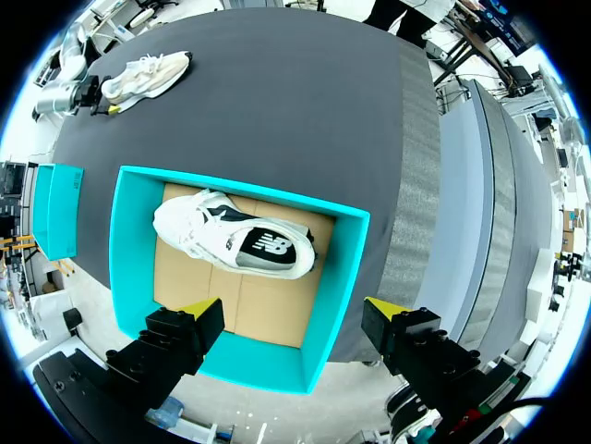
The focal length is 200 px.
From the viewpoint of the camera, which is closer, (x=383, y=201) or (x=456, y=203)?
(x=383, y=201)

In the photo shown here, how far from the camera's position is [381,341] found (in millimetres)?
79

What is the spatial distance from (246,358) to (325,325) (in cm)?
16.8

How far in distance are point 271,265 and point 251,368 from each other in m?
0.19

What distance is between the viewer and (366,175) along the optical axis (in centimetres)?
35.5

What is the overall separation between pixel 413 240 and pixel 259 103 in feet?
1.44

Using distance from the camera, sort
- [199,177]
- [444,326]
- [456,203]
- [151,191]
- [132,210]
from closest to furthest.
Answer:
[199,177] → [132,210] → [151,191] → [444,326] → [456,203]

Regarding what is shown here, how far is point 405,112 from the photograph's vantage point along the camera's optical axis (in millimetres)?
353

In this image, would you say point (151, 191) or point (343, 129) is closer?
point (151, 191)

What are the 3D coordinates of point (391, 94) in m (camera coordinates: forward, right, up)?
(0.349, 0.234, 0.318)

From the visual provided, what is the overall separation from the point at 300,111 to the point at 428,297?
0.79 m

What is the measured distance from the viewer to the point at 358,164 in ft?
1.16

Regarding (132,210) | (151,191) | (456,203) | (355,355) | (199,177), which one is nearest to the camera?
(199,177)

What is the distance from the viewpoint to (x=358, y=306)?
36.7cm

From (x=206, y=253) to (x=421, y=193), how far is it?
0.43 metres

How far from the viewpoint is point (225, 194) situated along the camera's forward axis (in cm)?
33.7

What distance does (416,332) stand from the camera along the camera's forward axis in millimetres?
62

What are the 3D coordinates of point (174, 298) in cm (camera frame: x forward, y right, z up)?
(35.0, -26.1, -15.6)

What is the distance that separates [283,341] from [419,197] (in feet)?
1.41

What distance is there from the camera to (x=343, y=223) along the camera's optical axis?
0.996ft

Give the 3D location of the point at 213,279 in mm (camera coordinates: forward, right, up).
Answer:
(351, -158, -104)

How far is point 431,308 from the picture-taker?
583mm

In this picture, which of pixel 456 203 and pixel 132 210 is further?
pixel 456 203
